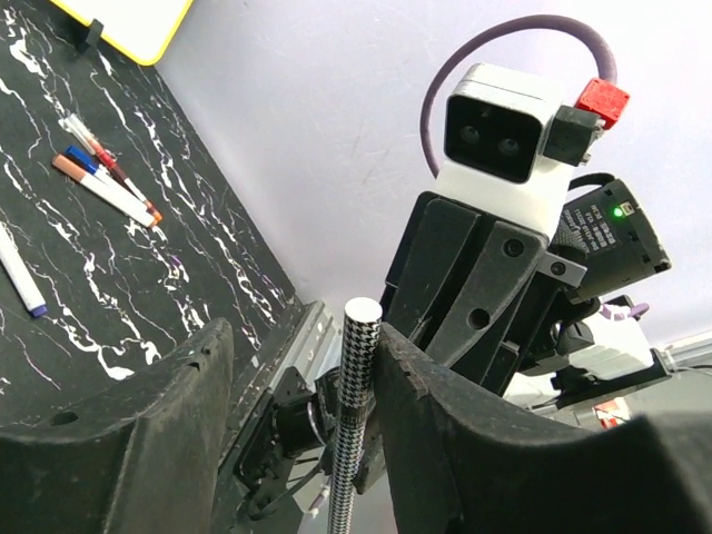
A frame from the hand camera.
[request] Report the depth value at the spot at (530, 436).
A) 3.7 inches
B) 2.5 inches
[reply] B
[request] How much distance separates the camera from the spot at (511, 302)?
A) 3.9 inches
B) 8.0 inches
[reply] B
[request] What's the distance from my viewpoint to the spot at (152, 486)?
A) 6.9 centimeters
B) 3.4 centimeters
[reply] A
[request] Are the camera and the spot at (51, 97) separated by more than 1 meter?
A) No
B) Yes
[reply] A
